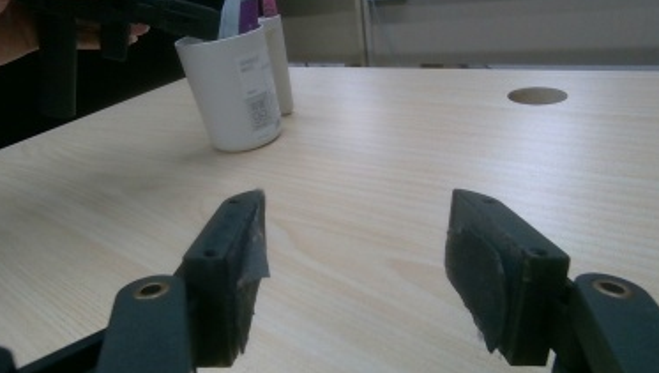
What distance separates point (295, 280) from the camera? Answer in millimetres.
Estimated at 200 mm.

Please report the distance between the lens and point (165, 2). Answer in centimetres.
Somewhere near 28.1 cm.

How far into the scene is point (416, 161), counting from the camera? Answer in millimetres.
It's roughly 288 mm from the lens.

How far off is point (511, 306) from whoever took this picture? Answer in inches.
The depth is 2.9 in.

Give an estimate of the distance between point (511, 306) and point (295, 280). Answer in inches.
5.4 in

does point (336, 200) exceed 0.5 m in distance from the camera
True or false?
false

